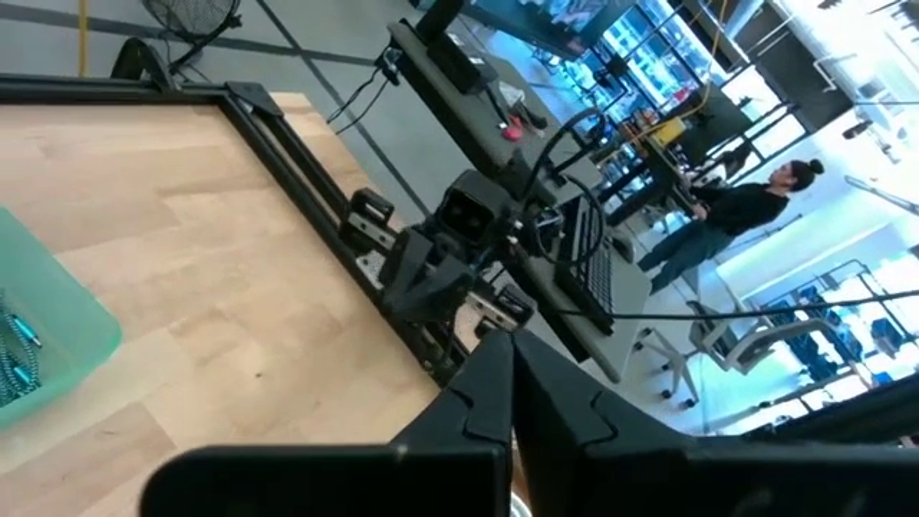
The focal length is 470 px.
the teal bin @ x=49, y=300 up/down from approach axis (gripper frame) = down: 0.084 m
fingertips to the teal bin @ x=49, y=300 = 0.381 m
